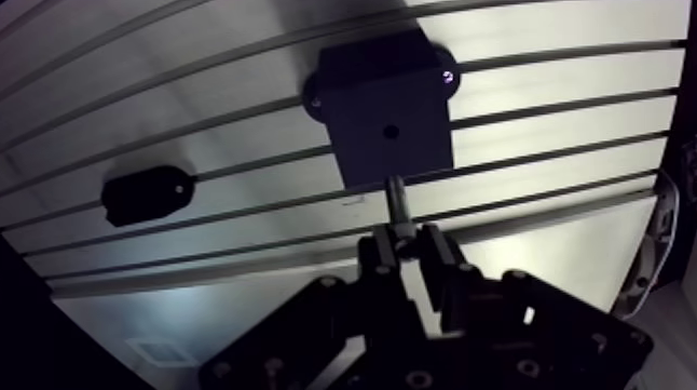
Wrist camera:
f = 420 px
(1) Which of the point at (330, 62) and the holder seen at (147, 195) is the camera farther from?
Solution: holder seen at (147, 195)
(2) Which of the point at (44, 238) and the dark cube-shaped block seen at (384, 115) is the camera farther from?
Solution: point at (44, 238)
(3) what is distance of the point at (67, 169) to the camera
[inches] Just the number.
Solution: 13.7
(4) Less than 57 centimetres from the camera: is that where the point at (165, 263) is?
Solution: Yes.
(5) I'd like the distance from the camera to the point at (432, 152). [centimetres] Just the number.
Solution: 25.9
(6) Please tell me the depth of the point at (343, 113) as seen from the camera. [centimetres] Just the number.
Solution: 24.0
